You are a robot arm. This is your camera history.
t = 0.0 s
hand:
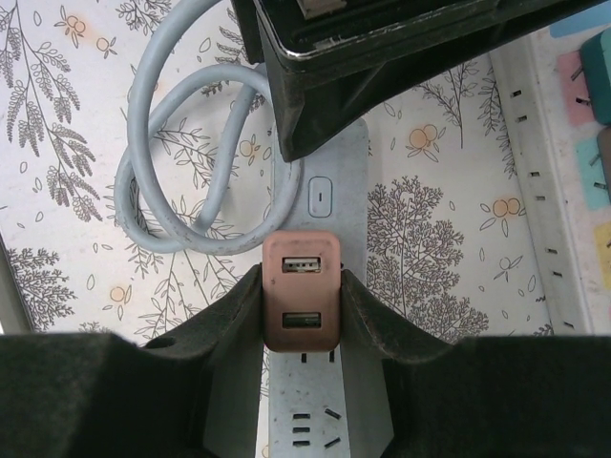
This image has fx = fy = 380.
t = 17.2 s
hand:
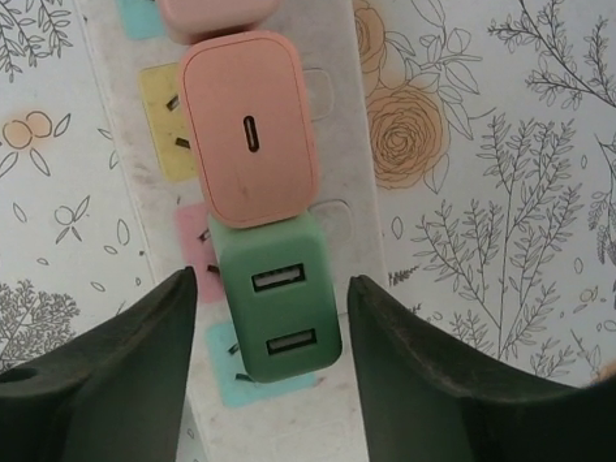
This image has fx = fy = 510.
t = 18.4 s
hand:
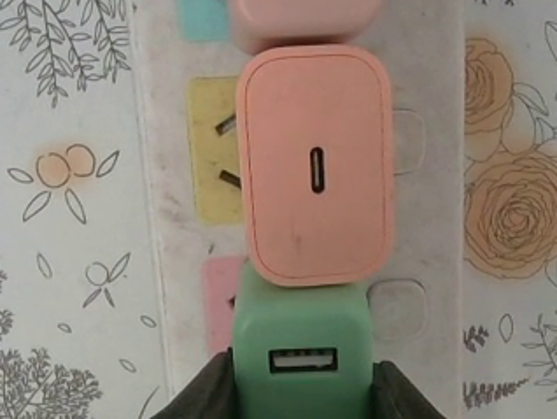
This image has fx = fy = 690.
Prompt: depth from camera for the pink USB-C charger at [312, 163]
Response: 12.0 cm

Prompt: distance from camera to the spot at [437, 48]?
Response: 16.3 cm

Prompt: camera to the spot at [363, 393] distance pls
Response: 12.3 cm

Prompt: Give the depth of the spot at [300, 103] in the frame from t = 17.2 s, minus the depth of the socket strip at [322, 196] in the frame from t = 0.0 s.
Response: -5.4 cm

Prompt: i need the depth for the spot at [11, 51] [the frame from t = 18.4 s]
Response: 19.1 cm

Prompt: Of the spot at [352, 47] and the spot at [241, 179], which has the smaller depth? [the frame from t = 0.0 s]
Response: the spot at [352, 47]

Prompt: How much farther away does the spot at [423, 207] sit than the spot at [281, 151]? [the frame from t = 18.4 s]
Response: 4.9 cm

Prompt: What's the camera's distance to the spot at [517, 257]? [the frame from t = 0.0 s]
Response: 21.3 cm

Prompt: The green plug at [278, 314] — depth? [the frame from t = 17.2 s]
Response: 12.3 cm

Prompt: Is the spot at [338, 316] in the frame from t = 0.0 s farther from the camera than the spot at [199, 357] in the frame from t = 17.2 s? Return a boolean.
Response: false

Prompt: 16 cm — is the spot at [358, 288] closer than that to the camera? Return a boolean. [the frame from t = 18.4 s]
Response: true

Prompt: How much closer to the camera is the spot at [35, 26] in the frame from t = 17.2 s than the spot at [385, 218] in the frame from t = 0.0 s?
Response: 4.5 cm

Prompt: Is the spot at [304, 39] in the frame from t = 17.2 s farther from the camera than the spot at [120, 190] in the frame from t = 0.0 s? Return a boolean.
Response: false

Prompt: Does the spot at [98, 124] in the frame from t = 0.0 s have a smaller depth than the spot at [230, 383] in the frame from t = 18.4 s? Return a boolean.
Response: false

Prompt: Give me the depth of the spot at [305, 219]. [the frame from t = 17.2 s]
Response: 12.2 cm

